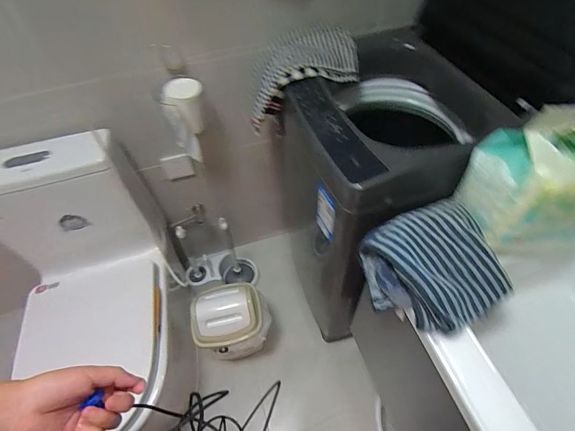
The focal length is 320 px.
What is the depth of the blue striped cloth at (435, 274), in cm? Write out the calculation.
Endpoints: (371, 304), (485, 239)
Physical size ≈ 20.8 cm
Size in the image = √((485 − 371)² + (304 − 239)²) = 131 px
Distance = focal length × physical size / size in the image = 320 × 20.8 / 131 = 50.8 cm
